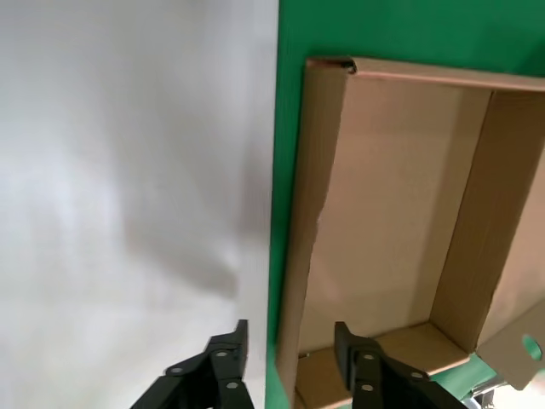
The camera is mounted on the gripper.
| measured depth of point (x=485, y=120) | 24.4 centimeters |
